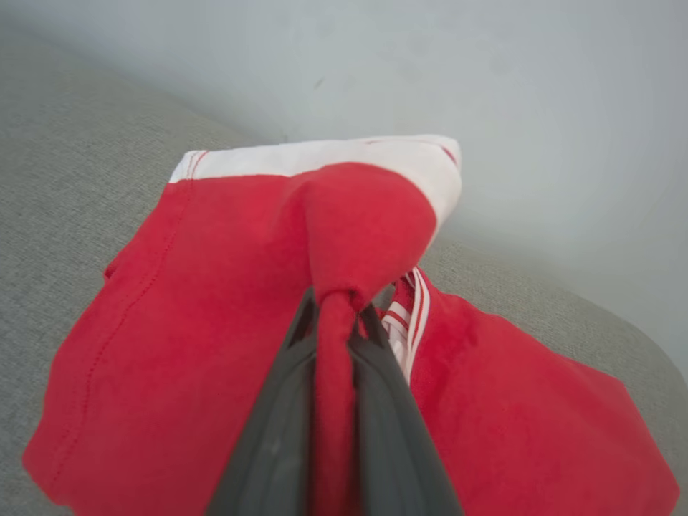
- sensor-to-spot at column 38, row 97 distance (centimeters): 16.6
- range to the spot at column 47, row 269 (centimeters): 13.6
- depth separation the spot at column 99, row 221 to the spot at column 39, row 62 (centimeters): 2.5
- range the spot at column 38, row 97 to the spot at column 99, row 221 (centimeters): 7.7
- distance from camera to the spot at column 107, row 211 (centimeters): 15.4
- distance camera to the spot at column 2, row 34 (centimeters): 17.6
